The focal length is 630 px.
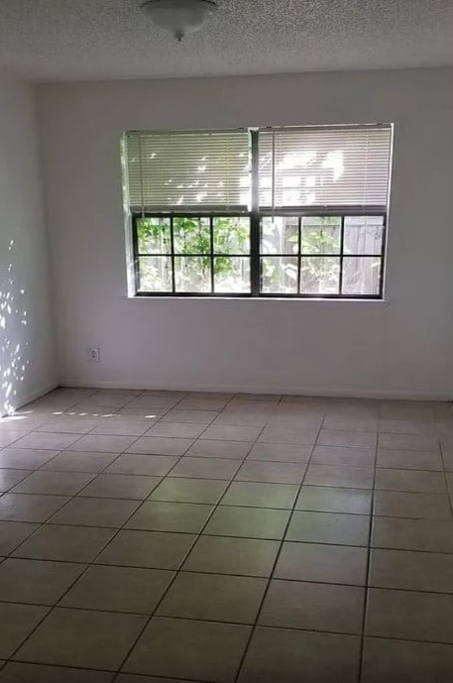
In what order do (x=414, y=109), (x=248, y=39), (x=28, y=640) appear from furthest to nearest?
1. (x=414, y=109)
2. (x=248, y=39)
3. (x=28, y=640)

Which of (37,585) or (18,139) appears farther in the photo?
(18,139)

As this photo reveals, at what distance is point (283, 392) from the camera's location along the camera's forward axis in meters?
5.02

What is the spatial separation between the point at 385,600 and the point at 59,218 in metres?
3.91

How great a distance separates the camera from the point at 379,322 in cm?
479

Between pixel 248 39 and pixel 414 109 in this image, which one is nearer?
pixel 248 39

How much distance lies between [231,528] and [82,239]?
10.0 feet

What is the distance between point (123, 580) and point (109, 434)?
68.9 inches

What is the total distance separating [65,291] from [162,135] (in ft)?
4.85

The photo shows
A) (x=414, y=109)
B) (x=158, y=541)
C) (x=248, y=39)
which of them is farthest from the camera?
(x=414, y=109)

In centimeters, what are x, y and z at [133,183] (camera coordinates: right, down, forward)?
(-73, -124, 495)

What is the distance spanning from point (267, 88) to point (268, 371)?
2125 millimetres

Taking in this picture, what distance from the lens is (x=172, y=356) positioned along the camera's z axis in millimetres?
5145

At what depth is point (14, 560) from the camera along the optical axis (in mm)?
2580

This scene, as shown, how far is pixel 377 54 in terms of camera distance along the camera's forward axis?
4.00 metres

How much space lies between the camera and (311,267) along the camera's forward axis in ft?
16.0

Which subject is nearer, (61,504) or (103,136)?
(61,504)

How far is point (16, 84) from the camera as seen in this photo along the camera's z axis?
4.62m

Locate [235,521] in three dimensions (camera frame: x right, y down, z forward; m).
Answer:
(0.04, 0.83, 2.88)

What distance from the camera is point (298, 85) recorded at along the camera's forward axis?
15.1 ft

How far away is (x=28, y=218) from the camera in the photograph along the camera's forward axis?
4838 millimetres

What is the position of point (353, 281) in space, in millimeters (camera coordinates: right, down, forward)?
(978, -466, 4860)

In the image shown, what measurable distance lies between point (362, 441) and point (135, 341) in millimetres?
2119
